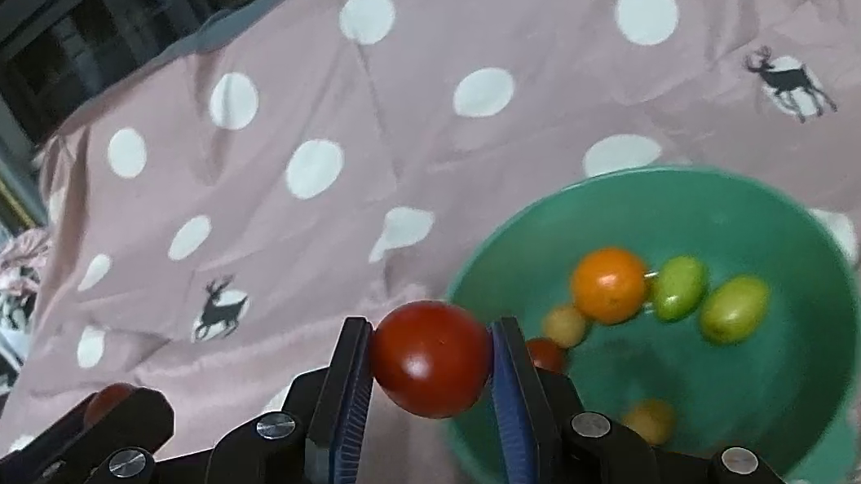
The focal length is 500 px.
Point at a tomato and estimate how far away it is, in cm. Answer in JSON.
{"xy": [431, 354], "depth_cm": 10.6}
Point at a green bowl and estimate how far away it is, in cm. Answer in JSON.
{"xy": [775, 395], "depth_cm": 20.3}
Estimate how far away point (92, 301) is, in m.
0.551
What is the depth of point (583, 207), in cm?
28.8
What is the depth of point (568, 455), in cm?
7.4
